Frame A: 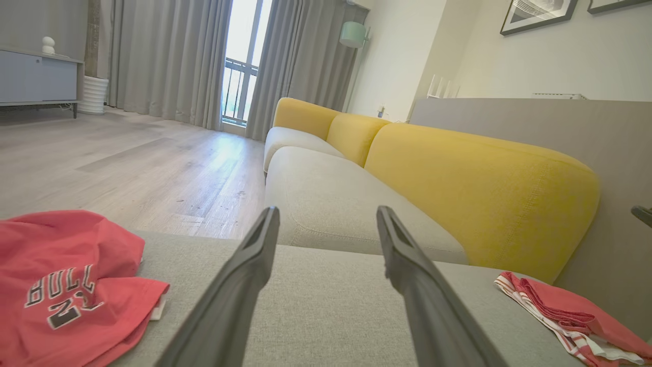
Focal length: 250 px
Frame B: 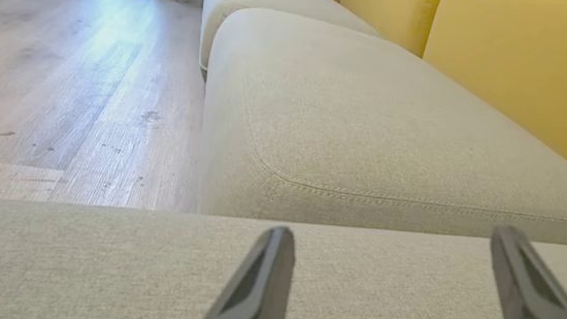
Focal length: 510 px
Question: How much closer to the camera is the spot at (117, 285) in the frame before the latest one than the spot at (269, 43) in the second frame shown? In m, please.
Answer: 0.772

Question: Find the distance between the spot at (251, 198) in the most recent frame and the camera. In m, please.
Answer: 0.526

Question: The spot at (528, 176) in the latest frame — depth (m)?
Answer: 0.606

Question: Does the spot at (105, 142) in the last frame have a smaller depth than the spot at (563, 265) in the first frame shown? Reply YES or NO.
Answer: NO

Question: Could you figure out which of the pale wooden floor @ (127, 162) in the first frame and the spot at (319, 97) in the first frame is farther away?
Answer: spot at (319, 97) in the first frame

